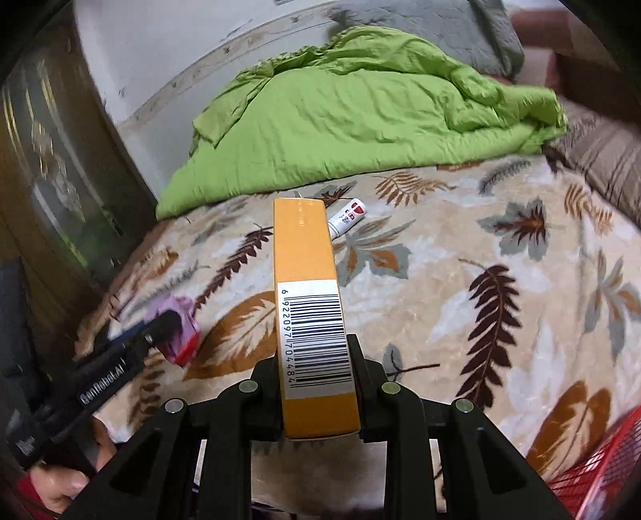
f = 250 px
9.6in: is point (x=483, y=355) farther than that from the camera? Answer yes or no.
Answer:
No
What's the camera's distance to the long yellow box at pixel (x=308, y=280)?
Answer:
About 3.8in
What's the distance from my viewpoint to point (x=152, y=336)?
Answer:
About 5.7in
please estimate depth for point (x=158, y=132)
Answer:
About 34.1in
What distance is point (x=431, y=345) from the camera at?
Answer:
About 7.6in
